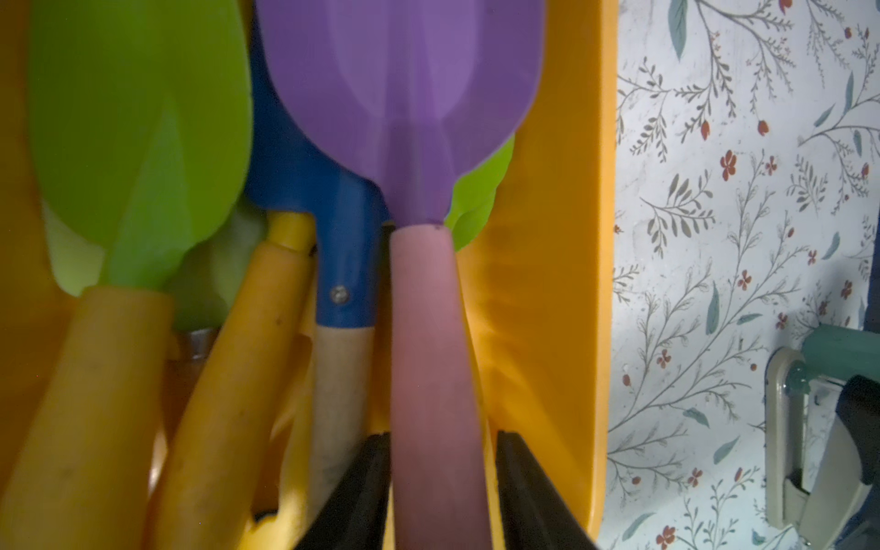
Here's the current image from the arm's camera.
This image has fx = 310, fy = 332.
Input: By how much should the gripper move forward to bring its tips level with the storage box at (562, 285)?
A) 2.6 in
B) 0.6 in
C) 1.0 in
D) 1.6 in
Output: C
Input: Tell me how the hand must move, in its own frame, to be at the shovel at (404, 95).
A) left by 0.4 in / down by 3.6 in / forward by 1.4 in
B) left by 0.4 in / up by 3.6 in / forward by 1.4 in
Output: B
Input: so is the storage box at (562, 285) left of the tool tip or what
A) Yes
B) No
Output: B
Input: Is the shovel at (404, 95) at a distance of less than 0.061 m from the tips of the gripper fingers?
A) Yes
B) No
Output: B
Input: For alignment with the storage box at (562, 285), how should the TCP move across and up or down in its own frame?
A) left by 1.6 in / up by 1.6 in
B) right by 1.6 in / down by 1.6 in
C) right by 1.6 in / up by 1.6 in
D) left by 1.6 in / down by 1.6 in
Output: C
